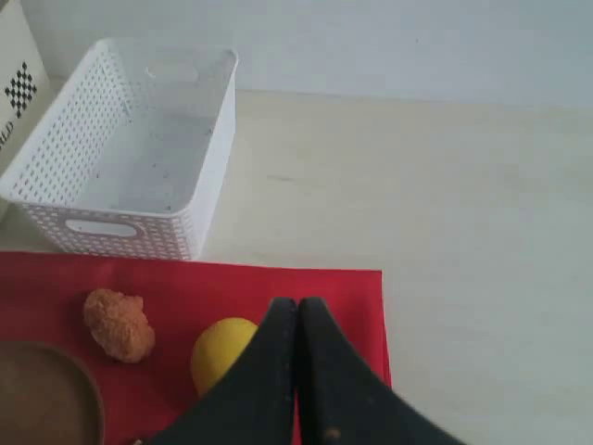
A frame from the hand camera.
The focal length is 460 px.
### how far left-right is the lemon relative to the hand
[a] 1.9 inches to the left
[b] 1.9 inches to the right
[a] 1.9 inches to the left

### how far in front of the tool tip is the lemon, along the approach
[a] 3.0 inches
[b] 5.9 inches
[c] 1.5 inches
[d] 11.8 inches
[b] 5.9 inches

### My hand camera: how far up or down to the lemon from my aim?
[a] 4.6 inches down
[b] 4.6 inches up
[a] 4.6 inches down

